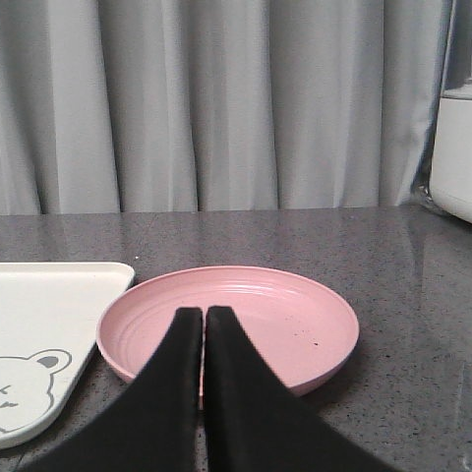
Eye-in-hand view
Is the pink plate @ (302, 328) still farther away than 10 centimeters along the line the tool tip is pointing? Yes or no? Yes
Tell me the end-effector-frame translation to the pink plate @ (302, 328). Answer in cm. right by 8.4, down by 15.6, forward by 24.2
